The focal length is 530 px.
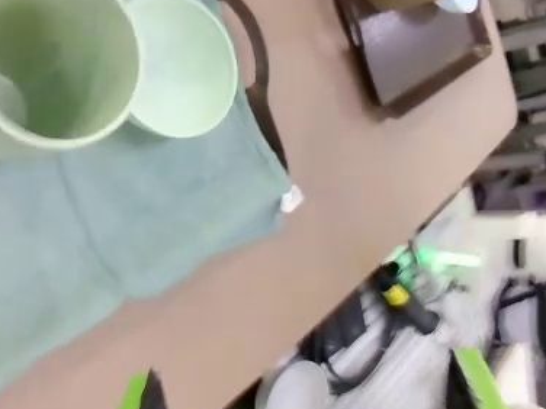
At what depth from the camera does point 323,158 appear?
0.573 metres

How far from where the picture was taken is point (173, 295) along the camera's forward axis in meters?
0.441

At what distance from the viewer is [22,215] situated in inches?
13.66

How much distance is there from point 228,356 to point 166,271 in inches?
4.91

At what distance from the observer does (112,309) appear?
1.205 ft

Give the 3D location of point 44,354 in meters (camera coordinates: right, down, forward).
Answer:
(-0.156, 0.104, 0.330)

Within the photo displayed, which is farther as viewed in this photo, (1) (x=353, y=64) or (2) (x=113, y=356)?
(1) (x=353, y=64)

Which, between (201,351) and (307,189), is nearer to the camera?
(201,351)

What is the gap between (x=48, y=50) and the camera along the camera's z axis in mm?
286

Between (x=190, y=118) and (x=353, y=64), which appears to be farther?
(x=353, y=64)

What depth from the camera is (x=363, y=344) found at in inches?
33.45

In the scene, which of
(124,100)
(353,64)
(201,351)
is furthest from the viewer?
(353,64)

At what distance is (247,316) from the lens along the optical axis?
0.496 metres

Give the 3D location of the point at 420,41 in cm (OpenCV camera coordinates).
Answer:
(21.4, -23.5, 72.1)

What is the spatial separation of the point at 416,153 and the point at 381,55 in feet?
0.470

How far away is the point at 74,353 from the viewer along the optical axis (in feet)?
1.235

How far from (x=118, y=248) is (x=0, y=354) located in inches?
4.76

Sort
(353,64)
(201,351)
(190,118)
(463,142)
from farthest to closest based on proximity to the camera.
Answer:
(463,142)
(353,64)
(201,351)
(190,118)

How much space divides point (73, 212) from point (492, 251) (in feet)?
2.545

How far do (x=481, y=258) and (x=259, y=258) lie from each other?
578 mm

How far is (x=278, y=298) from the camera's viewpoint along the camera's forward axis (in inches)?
20.56

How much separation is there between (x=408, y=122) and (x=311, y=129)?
199mm

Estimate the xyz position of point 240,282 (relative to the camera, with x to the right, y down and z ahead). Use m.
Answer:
(-0.030, 0.073, 0.490)
